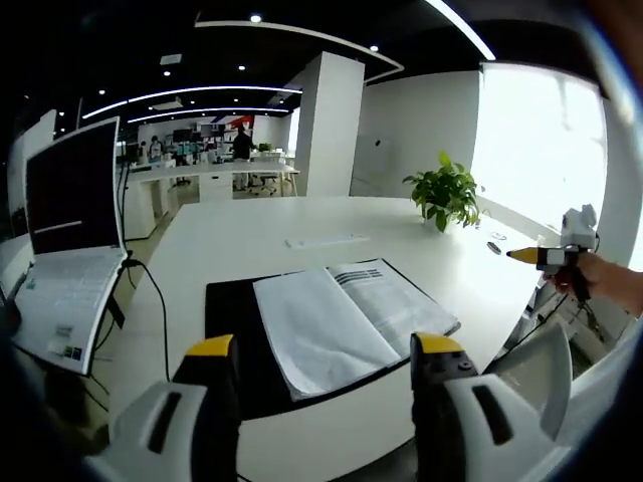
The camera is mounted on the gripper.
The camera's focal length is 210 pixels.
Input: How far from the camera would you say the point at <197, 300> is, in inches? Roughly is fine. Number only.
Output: 15
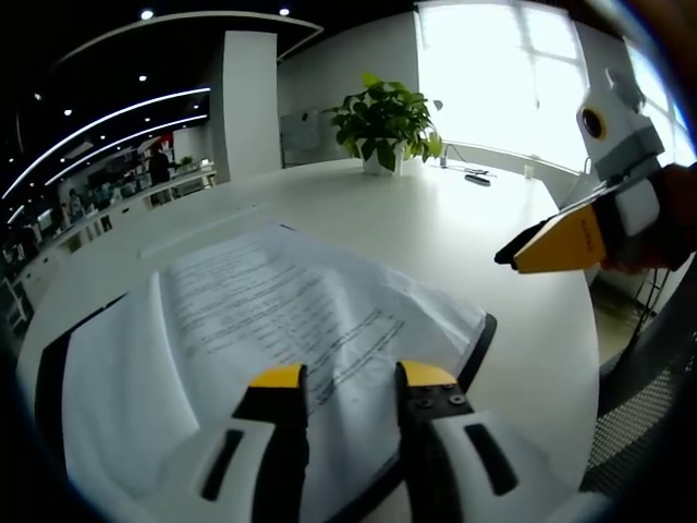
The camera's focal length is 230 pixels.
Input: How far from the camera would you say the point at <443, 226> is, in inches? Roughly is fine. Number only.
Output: 13
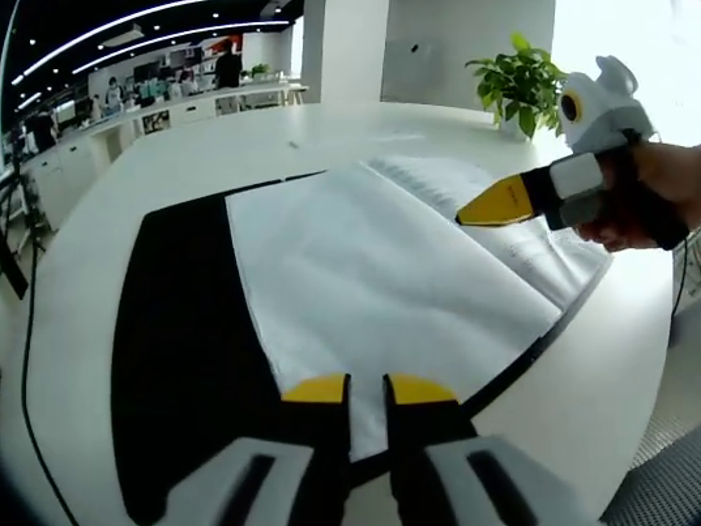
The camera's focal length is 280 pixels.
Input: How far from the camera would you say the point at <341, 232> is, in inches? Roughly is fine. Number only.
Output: 9
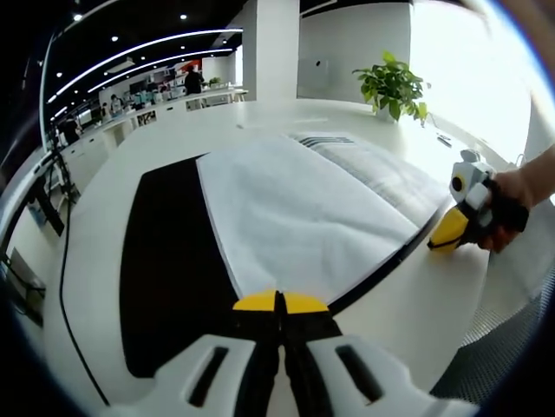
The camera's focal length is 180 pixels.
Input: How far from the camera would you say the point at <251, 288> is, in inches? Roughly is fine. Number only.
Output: 5
